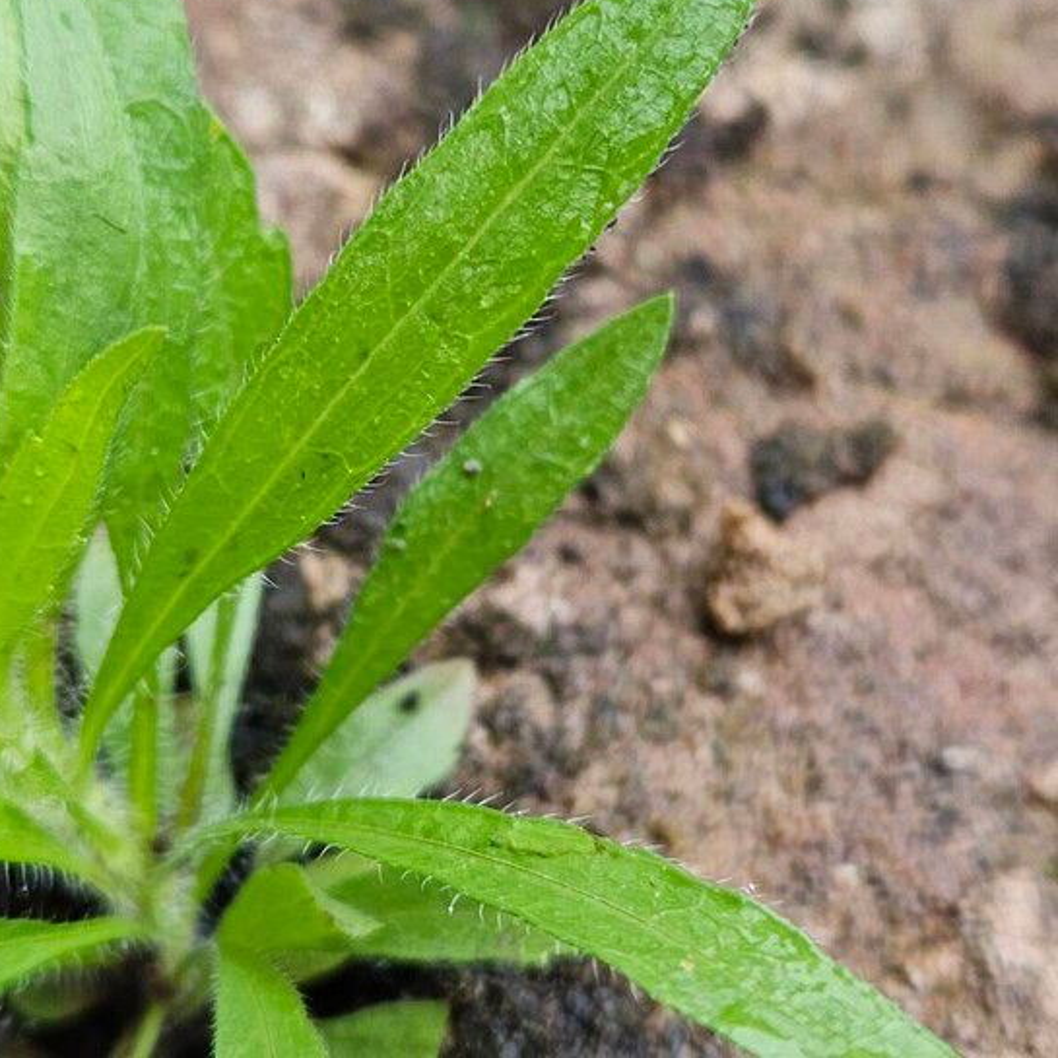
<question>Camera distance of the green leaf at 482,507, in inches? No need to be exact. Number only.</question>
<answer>6</answer>
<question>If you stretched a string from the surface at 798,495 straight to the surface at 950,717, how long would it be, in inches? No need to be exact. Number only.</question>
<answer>1</answer>
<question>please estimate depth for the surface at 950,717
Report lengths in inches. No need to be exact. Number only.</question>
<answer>6</answer>
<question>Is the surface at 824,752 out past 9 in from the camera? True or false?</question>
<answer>False.</answer>
